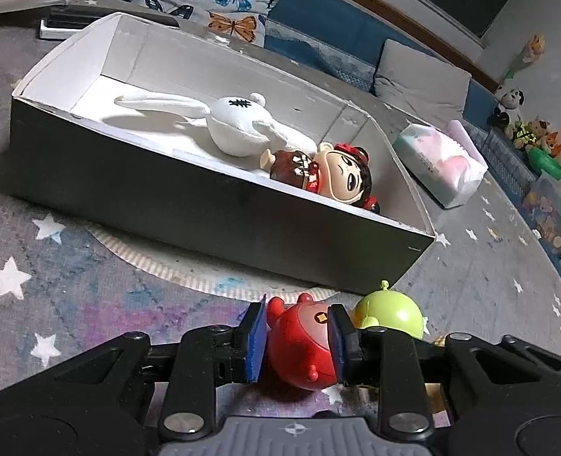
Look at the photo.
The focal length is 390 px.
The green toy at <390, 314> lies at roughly 0.220 m from the camera.
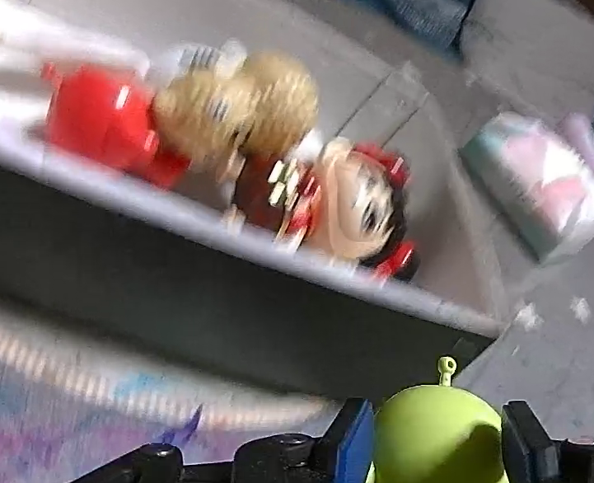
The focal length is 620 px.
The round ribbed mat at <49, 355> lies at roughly 0.206 m from the camera.
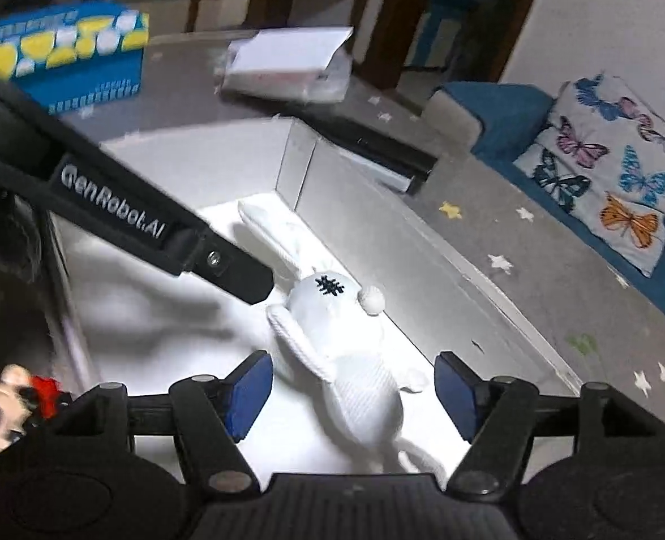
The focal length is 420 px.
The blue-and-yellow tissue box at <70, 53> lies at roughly 0.318 m from the camera.
